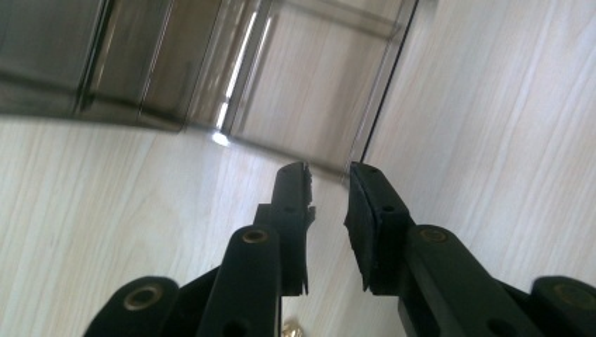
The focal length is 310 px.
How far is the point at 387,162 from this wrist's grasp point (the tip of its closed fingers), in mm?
63

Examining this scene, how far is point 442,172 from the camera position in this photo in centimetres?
16.2

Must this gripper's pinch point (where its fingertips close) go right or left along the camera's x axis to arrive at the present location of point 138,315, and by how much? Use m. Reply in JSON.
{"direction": "left", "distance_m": 0.037}

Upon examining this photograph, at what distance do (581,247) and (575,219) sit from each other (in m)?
0.016

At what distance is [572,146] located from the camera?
6.29 inches

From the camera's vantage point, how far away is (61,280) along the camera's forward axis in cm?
17.4

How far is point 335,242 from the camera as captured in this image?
0.549 feet

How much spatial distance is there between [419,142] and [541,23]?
0.282 ft

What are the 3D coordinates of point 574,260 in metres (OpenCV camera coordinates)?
(0.149, 0.050, 0.164)

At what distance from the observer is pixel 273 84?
0.526ft

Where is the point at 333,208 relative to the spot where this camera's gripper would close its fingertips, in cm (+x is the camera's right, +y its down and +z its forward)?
(1.0, 1.4, 5.2)

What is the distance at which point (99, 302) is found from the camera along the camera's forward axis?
17.4cm

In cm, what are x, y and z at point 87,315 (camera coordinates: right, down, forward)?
(-12.2, 8.5, 17.5)

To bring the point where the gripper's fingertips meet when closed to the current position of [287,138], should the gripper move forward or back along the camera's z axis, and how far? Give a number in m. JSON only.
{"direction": "forward", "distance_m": 0.049}

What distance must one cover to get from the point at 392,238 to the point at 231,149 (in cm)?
11.1

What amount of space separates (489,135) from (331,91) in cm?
8.7

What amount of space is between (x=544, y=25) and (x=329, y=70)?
11.2 cm

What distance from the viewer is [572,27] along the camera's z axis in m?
0.155

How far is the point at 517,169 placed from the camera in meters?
0.161

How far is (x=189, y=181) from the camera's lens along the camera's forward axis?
6.57 inches

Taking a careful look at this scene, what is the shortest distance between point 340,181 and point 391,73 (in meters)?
0.062

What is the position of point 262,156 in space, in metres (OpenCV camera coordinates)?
(-0.019, -0.007, 0.164)
